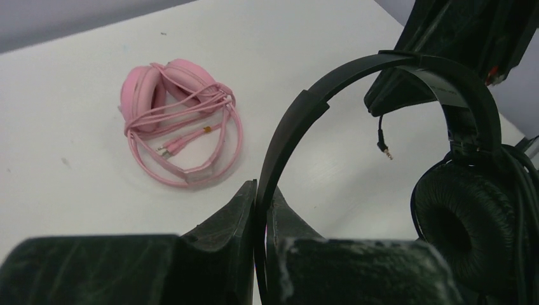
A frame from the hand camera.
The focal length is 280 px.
[request] Wedging a spacer between the padded ear cup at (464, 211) and the pink headphones, should it be placed just left or right of the pink headphones in the image?
[reply] right
[request] In a mirrored copy of the camera image, which side of the padded ear cup would the pink headphones appear on: right or left?
[reply] right
[request] Which has less clearance from the photo's bottom edge, the pink headphones or the padded ear cup?
[reply] the padded ear cup
[request] When handing tools across in bottom-to-top image order, which of the pink headphones or the padded ear cup passes over last?
[reply] the pink headphones
